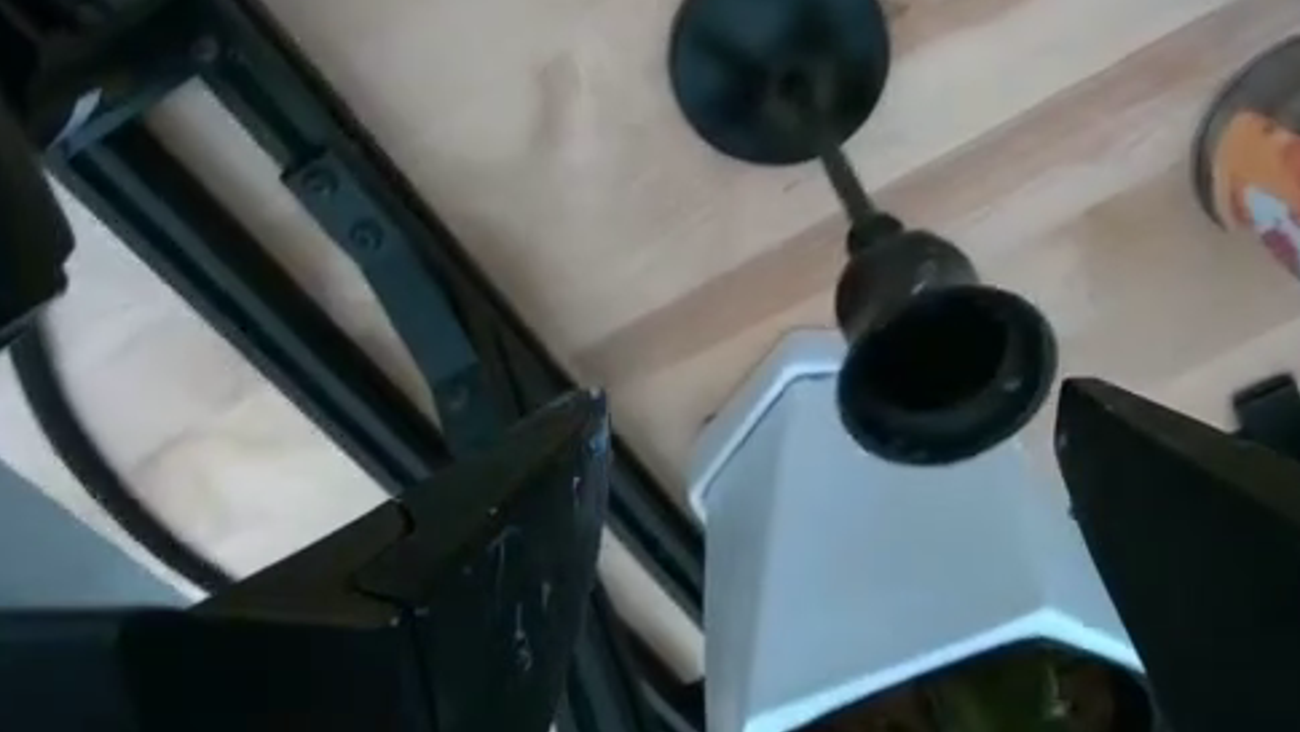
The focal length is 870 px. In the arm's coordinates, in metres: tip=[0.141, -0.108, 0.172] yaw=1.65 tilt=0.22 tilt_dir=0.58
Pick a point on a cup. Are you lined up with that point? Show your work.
Cup: pixel (912, 301)
Where the gripper would land: (717, 18)
Gap right in the image ≈ 0.018 m
Gap up in the image ≈ -0.001 m
Image right, in the arm's axes = (cos(yaw), sin(yaw)) = (cos(1.65), sin(1.65)) = (-0.079, 0.997)
Image up, in the arm's axes = (-sin(yaw), cos(yaw)) = (-0.997, -0.079)
Move = gap right · image right + gap up · image up = 0.018 · (-0.079, 0.997) + (-0.001) · (-0.997, -0.079) = (0.000, 0.018) m
Goal = tip + move = (0.141, -0.108) + (0.000, 0.018) = (0.141, -0.090) m
Distance to move = √(0.000² + 0.018²) = 0.018 m
Lined up (within 0.02 m)? 0.018 < 0.02, so yes
